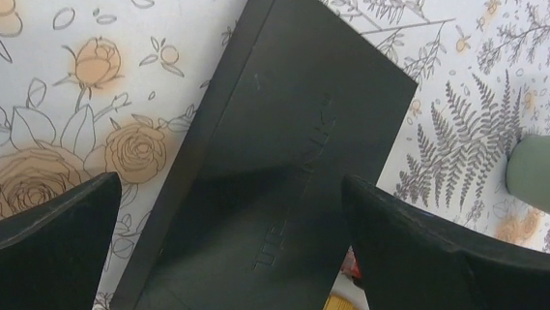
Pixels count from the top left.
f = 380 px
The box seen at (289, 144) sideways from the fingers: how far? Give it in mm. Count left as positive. -26
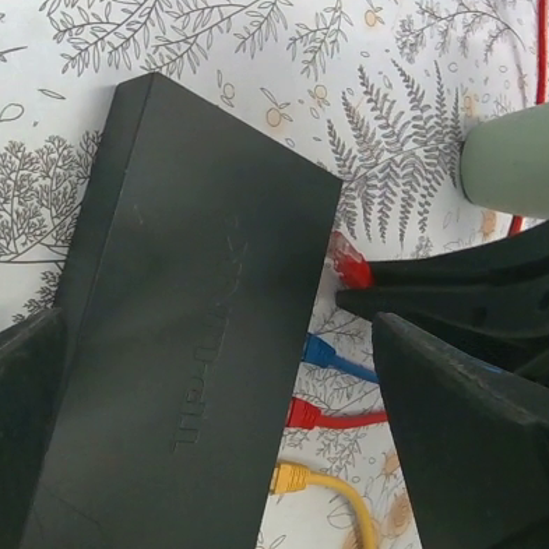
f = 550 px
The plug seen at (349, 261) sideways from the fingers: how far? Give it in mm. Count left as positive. -59
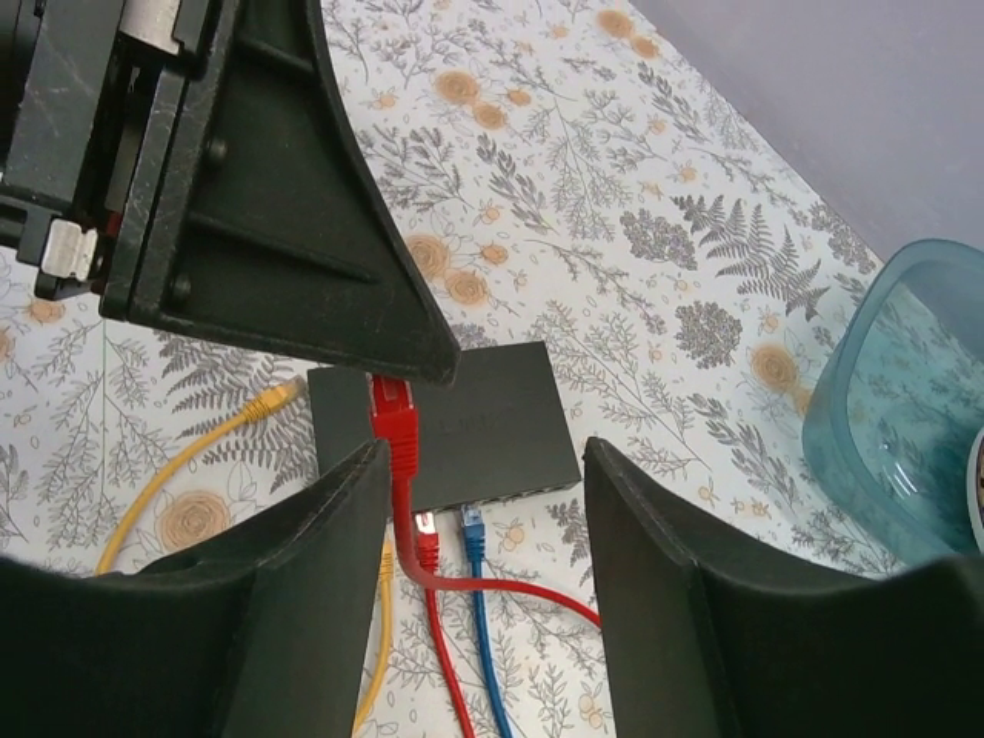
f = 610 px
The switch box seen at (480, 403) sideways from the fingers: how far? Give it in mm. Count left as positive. +7
